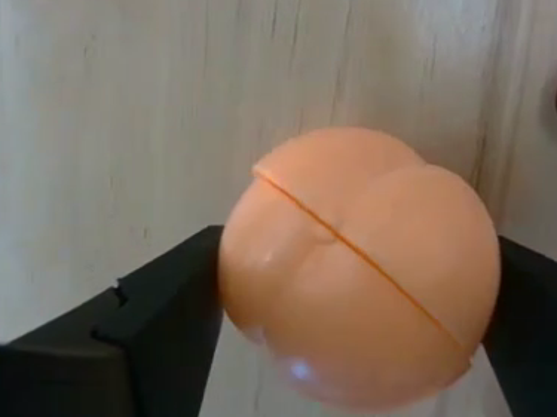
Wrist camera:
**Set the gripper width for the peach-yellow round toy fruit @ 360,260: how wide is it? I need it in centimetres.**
I'd say 4.8 cm.

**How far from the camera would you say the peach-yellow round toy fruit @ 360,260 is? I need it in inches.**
About 3.1 in from the camera.

